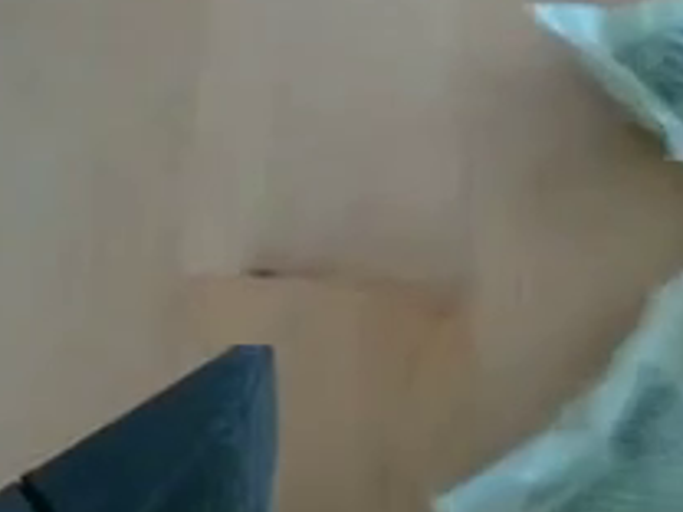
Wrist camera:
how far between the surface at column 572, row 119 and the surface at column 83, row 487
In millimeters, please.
approx 109 mm
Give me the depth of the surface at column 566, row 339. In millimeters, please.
149 mm or so.
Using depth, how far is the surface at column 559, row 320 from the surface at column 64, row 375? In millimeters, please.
Just about 69 mm.
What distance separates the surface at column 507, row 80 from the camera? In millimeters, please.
Around 168 mm.
